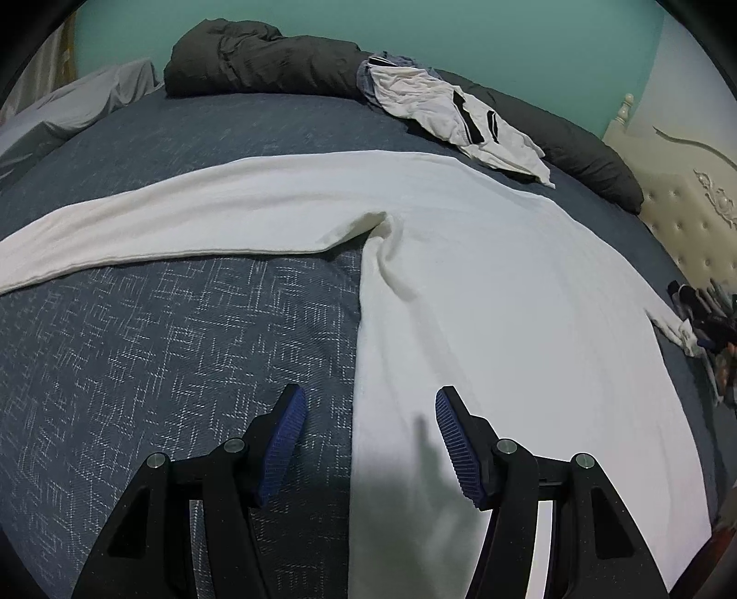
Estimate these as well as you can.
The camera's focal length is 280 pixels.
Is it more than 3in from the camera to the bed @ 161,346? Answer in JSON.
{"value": true}
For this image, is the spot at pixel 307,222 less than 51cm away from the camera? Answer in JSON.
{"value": true}
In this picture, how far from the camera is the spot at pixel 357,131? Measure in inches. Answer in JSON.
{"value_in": 16.0}
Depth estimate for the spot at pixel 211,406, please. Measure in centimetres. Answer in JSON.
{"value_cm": 11.8}
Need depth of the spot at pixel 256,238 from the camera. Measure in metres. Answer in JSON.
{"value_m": 0.184}
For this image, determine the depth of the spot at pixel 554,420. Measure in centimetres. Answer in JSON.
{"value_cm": 16.1}
